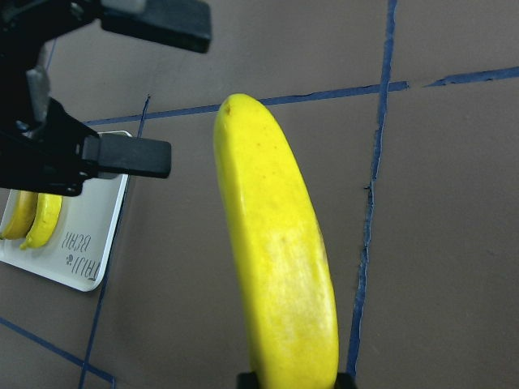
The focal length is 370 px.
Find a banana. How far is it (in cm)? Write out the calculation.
Position in the image: (276, 238)
Opposite edges: (233, 250), (320, 234)
Span in pixels = √((320 − 233)² + (250 − 234)²) = 88 px
Actual span ≈ 3.4 cm
Depth = focal length × actual span / span in pixels = 370 × 3.4 / 88 = 14.3 cm
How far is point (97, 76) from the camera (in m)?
0.748
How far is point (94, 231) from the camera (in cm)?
62.8
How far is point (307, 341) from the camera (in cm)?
12.7
